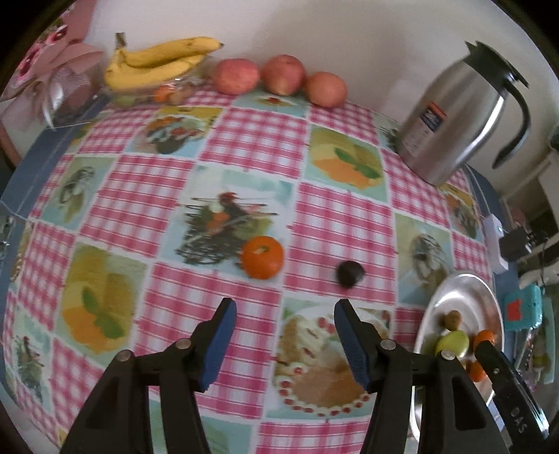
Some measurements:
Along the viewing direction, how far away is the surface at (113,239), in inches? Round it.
7
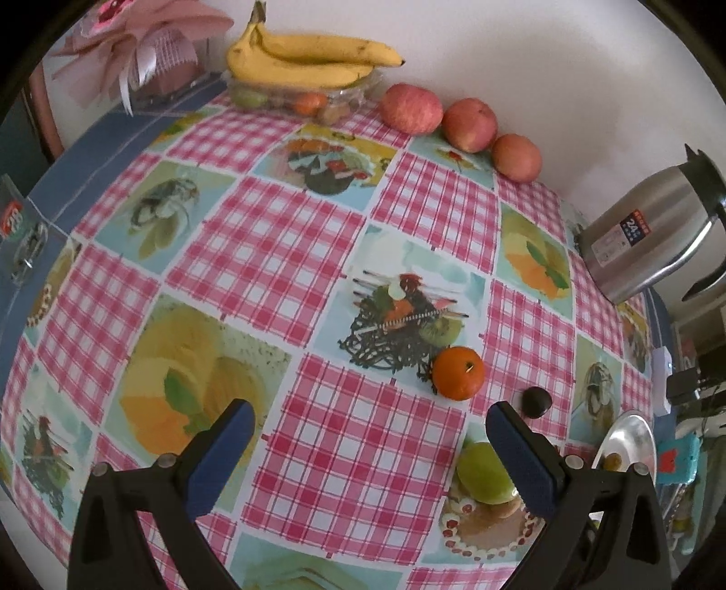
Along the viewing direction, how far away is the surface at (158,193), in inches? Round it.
8
